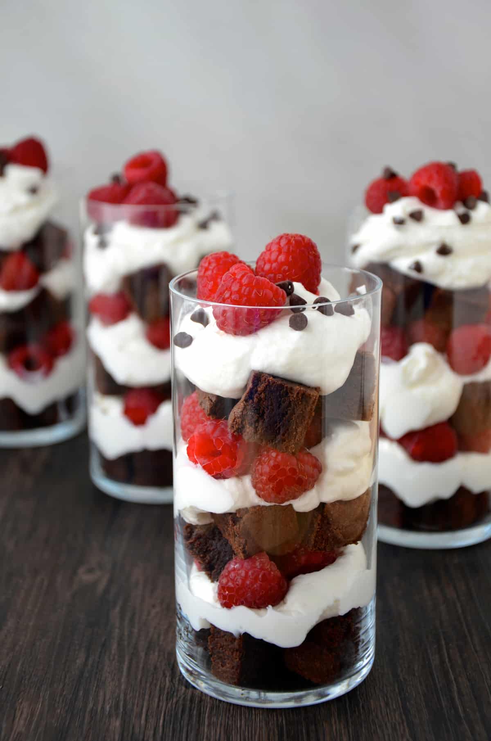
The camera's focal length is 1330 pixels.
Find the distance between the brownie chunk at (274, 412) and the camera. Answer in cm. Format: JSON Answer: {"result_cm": 45.6}
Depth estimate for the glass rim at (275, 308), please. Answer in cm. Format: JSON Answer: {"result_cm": 45.3}
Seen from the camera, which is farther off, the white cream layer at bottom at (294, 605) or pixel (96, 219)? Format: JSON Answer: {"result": "pixel (96, 219)"}
